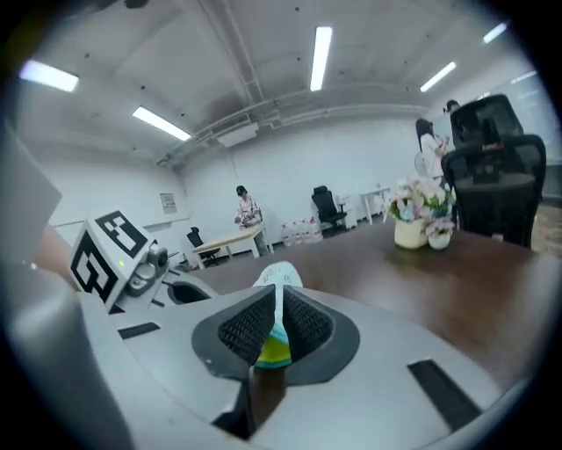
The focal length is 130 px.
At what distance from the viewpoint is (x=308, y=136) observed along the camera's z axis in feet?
10.057

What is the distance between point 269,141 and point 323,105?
5.808ft

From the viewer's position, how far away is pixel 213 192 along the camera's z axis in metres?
3.472

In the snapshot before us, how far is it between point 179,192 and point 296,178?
3.401 metres

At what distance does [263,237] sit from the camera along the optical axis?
268.1 centimetres

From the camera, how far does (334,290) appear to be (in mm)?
272

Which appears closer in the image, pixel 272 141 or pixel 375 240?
pixel 375 240

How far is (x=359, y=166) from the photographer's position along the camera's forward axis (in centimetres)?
303.7

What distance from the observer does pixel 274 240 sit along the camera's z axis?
3469mm

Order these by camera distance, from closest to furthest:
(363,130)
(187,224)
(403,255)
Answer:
(403,255), (363,130), (187,224)

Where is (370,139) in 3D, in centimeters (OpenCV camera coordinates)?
(244.2, -225.9, 289.2)

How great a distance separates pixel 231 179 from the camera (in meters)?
3.396

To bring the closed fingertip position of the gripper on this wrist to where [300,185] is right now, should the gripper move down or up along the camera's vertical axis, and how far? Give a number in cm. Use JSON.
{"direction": "up", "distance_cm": 97.7}

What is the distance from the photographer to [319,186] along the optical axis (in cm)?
321.0

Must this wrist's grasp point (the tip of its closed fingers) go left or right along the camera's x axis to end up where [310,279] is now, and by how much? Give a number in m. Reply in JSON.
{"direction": "right", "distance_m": 0.089}

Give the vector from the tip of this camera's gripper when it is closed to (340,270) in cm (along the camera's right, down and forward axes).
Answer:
(17.2, 8.2, 23.3)

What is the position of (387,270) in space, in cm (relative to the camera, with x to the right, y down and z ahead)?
(25.7, 11.7, 25.9)

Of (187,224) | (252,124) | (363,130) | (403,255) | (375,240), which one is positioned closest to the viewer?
(403,255)

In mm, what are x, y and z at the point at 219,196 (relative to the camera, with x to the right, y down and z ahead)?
(-1698, -703, 3471)

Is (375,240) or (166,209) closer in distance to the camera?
(375,240)

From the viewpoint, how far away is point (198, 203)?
3539 mm

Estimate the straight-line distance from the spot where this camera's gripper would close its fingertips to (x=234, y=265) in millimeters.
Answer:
589

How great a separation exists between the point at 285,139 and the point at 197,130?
2322mm

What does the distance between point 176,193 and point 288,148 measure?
338.0 centimetres

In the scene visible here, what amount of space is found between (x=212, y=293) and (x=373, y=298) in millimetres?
282

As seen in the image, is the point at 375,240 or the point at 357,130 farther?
the point at 357,130

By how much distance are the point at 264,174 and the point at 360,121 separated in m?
3.089
